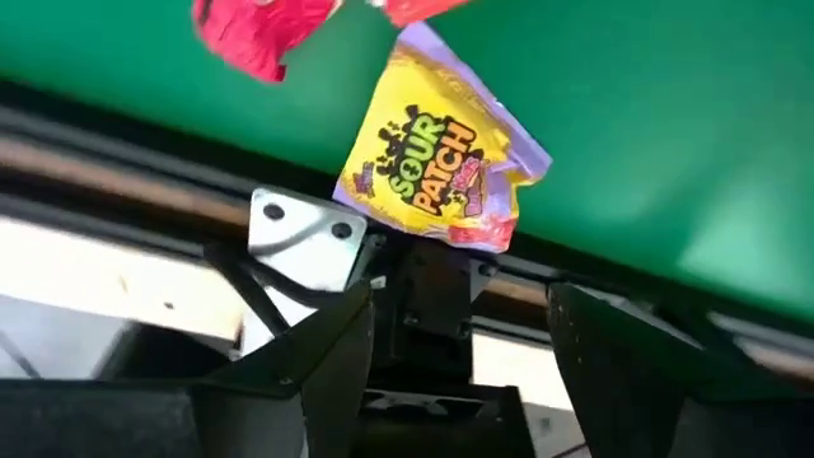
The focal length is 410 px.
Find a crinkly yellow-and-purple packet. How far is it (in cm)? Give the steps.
Pixel: (445, 153)
Edges: (369, 107), (533, 182)
Apparent size = √((533 - 369)² + (182 - 107)²) = 180 px
Physical size ≈ 7.2 cm
Distance = focal length × physical size / apparent size = 410 × 7.2 / 180 = 16.4 cm
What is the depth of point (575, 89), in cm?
15.4
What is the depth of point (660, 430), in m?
0.062
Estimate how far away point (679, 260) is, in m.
0.218
